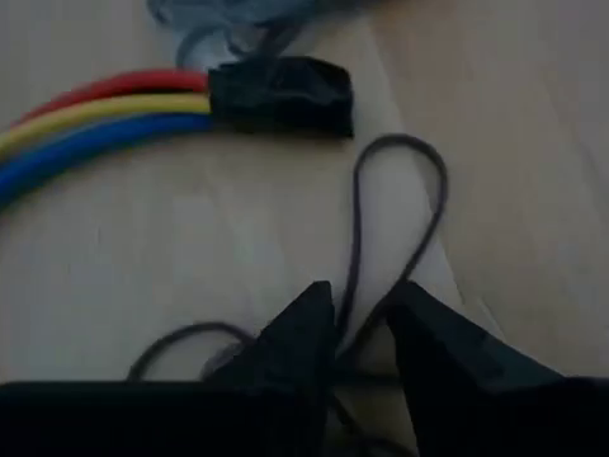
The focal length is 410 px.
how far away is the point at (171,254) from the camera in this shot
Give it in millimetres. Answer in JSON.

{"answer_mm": 113}

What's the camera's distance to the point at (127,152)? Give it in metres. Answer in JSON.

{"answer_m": 0.121}

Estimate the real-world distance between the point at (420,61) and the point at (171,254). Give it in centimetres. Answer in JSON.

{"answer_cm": 8.9}

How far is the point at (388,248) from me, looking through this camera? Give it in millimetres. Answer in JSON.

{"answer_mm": 107}

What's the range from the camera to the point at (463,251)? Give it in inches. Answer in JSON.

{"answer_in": 4.1}

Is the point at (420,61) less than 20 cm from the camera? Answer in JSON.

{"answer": true}

